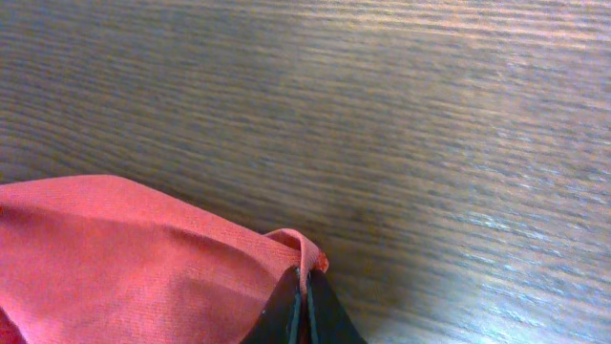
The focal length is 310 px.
Tell me how far into the scene the surface at x=41, y=62 sits, measured from the camera. I need it in meters.
0.130 metres
Compute the depth of the surface at x=334, y=112 in camera coordinates. I need it in meters.
0.103 metres
distance from camera to the surface at x=421, y=104 in meters?
0.098 metres
How far apart, point to point, are the surface at x=421, y=104 and the surface at x=532, y=41 in meters?
0.037 metres
From where this photo was taken, how far away is the surface at x=324, y=124 in meters?
0.104 metres
Compute the depth of the surface at x=410, y=128 in camera coordinates. I need it in meters.
0.098 metres
What's the camera's distance to the surface at x=532, y=41 in meters?
0.093 metres
